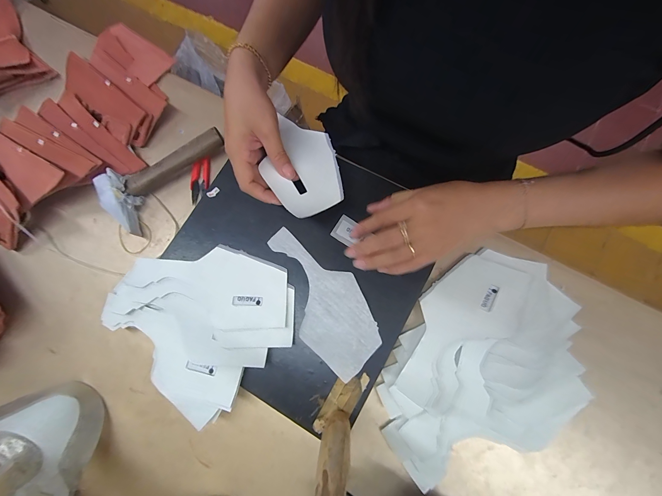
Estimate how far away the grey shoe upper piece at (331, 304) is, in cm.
33.4
